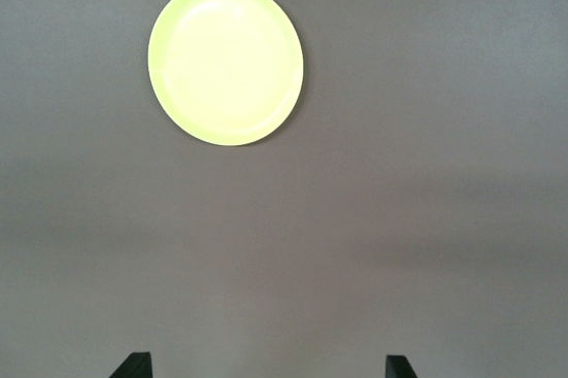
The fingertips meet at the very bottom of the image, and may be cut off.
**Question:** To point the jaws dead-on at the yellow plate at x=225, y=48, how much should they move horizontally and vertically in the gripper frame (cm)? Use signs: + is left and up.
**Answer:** 7.5, 23.1

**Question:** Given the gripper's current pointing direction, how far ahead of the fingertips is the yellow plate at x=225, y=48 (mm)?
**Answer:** 343

